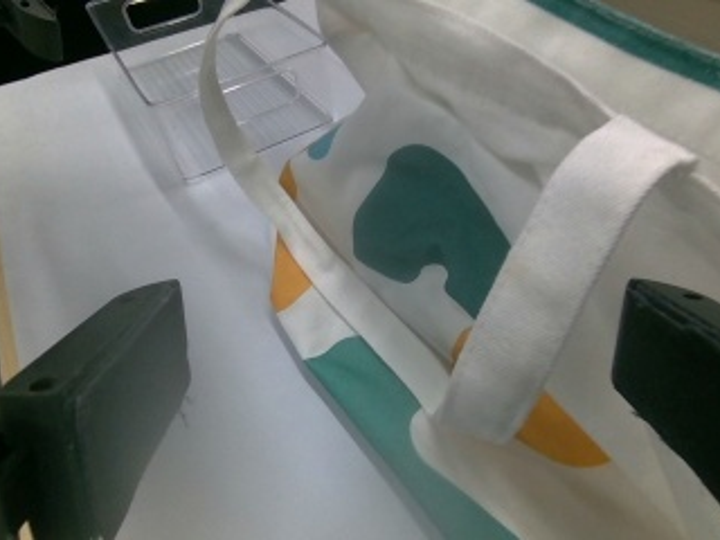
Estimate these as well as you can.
Which is the closer of the two, the surface at (597, 23) or the surface at (514, 311)?
Answer:
the surface at (514, 311)
Need to know the nearer one: the surface at (565, 212) or the surface at (262, 109).
Answer:
the surface at (565, 212)
What depth does the camera see the surface at (556, 187) at?
Answer:
4.8in
What's the depth to the surface at (174, 430)?
Answer:
10.7in
please estimate depth for the surface at (19, 327)
Answer:
12.9in
how far away is the surface at (565, 212) from the surface at (262, 109)
Answer:
16.0in
